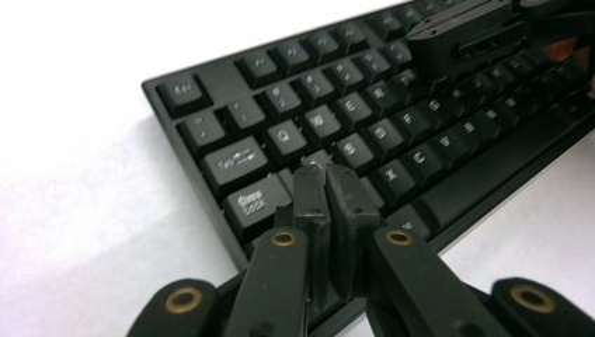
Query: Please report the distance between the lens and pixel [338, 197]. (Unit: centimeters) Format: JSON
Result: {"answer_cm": 8.1}
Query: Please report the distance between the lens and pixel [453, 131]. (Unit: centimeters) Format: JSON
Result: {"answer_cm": 15.1}
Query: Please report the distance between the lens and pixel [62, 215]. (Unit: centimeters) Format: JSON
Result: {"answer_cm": 11.9}
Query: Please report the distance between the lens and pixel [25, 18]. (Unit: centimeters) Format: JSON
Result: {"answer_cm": 16.0}
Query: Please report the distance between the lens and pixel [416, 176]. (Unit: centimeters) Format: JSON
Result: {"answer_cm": 13.7}
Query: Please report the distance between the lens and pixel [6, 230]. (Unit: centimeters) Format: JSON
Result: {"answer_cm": 11.4}
